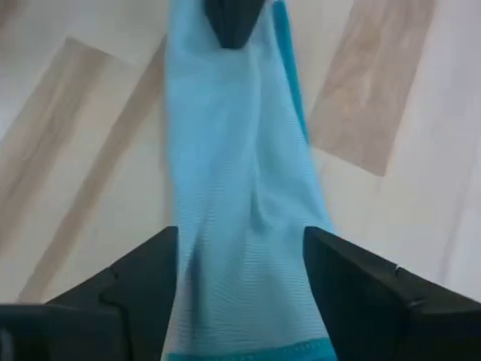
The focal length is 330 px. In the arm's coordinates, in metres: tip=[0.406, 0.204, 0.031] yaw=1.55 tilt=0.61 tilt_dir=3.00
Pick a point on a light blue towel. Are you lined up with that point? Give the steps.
Light blue towel: at (248, 197)
Going straight down, the gripper lands at: (226, 244)
Error right in the picture ≈ 0.011 m
Error up in the picture ≈ 0.021 m
Picture right, in the arm's axes = (cos(yaw), sin(yaw)) = (cos(1.55), sin(1.55)) = (0.021, 1.000)
Picture up, in the arm's axes = (-sin(yaw), cos(yaw)) = (-1.000, 0.021)
Move = error right × picture right + error up × picture up = 0.011 × (0.021, 1.000) + 0.021 × (-1.000, 0.021) = (-0.021, 0.011) m
Goal = tip + move = (0.406, 0.204) + (-0.021, 0.011) = (0.385, 0.215) m
Distance to move = √((-0.021)² + 0.011²) = 0.024 m
Lined up (within 0.02 m)? 0.024 ≥ 0.02, so no
